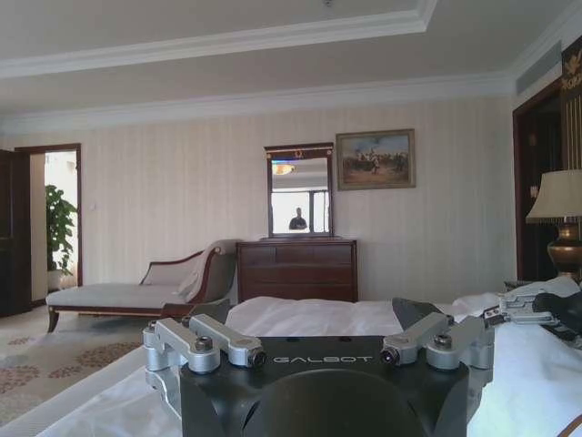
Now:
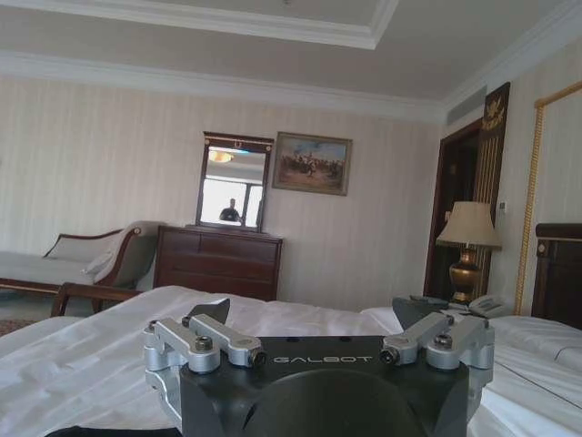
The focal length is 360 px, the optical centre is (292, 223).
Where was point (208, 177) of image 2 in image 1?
[275, 190]
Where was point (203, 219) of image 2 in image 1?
[275, 231]
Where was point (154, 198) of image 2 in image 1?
[227, 218]
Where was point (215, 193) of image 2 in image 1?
[282, 204]
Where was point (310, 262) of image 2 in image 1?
[387, 260]
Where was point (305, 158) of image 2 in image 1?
[367, 156]
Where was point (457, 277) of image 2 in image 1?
[559, 255]
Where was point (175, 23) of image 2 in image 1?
[226, 50]
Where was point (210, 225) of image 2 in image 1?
[283, 236]
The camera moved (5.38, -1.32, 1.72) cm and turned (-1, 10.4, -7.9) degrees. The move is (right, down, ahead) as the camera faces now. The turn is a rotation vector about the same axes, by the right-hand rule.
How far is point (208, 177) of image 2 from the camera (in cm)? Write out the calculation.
Match in image 1: (275, 190)
Lens distortion: small
With the camera's turn undone = (275, 190) rotated by (1, -10.4, 7.9) degrees = (214, 176)
Parallax in x = 214 - 208 = 6 px, too small to triangulate
Depth by eye ~ 375.2 cm
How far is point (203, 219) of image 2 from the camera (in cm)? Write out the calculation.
Match in image 1: (275, 231)
Lens distortion: small
With the camera's turn undone = (275, 231) rotated by (1, -10.4, 7.9) degrees = (208, 218)
Parallax in x = 208 - 203 = 5 px, too small to triangulate
Depth by eye ~ 375.0 cm
